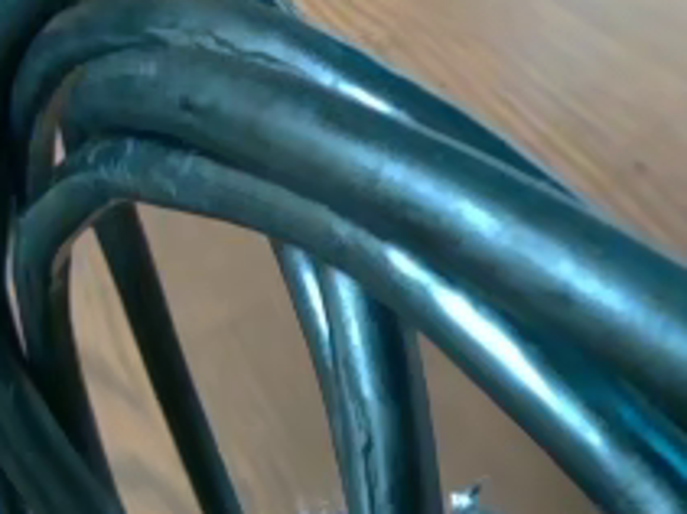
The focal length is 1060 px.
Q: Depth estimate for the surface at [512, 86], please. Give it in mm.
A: 592 millimetres.
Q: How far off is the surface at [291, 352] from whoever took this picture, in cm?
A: 49.9 centimetres.
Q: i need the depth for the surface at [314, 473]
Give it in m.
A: 0.449 metres.
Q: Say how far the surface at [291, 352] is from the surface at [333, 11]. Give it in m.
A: 0.287 metres.
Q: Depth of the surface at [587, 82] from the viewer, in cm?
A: 57.7 centimetres.
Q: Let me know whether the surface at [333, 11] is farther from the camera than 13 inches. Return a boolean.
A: True
